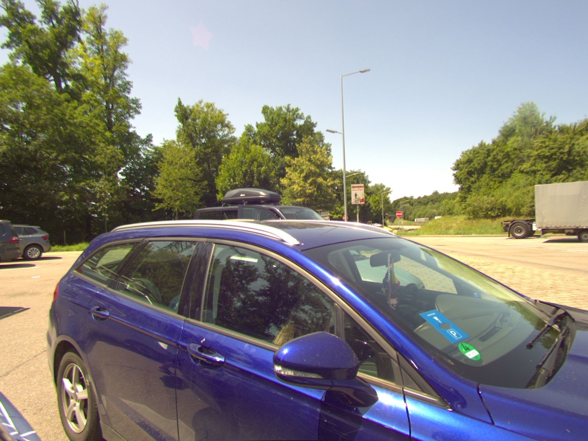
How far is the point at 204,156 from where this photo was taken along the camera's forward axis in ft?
146

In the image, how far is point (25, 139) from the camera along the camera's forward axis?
2668 cm

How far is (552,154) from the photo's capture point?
36805mm

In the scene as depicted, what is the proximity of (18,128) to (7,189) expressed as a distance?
4548mm

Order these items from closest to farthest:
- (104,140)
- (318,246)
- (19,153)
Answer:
(318,246)
(19,153)
(104,140)

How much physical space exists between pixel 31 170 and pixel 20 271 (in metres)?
17.2

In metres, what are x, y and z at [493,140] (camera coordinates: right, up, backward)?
(26.77, 10.39, -49.61)

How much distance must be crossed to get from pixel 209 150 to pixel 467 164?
3410cm

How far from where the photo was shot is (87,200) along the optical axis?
2937 cm

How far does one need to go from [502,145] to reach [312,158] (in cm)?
3684

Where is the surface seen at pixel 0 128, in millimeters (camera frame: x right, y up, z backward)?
(-21385, 6530, -26429)

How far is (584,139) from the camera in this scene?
36.0 metres

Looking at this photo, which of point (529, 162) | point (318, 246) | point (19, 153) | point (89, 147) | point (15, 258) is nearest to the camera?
point (318, 246)

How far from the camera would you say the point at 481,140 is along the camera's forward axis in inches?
1906

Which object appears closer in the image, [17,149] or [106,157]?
[17,149]

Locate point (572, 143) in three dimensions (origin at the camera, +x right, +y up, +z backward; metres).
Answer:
(25.67, 6.94, -34.16)

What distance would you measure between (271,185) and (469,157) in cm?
2710

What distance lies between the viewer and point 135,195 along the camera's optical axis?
40.4 metres

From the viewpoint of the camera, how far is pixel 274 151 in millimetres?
72616

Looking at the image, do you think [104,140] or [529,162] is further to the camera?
[529,162]

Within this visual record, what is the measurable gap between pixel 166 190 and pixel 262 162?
30.7 ft

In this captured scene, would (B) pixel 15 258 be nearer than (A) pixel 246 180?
Yes

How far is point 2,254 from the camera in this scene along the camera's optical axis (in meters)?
12.8
